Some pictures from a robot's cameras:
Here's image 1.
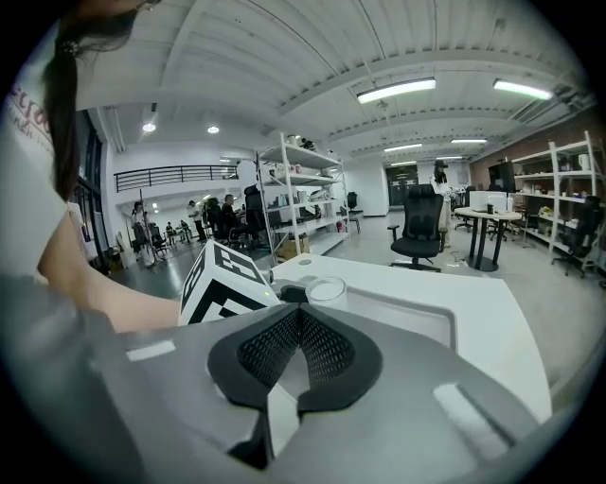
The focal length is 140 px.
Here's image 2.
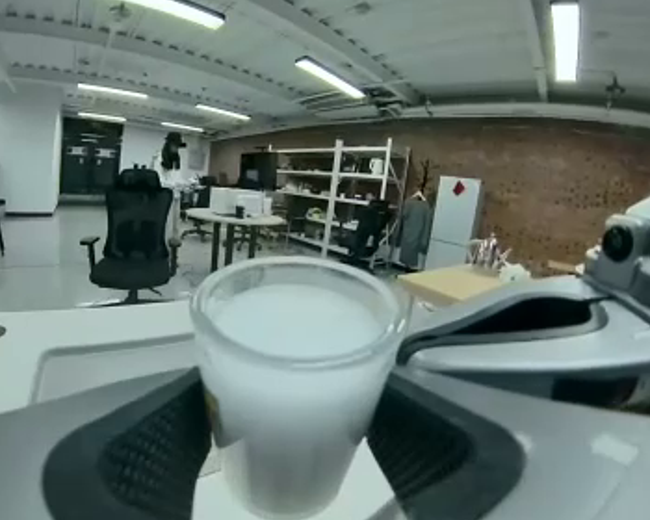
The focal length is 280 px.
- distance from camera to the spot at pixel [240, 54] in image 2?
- 2.44 m
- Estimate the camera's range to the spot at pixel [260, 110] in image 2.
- 4.20 m
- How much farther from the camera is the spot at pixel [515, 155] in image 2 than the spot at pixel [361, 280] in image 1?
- 2.28 m
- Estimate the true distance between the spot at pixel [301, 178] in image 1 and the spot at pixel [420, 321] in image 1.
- 1.66 m
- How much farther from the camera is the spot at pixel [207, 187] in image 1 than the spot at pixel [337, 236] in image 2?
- 1.29 m
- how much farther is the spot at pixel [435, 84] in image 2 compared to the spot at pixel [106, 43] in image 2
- 0.98 m
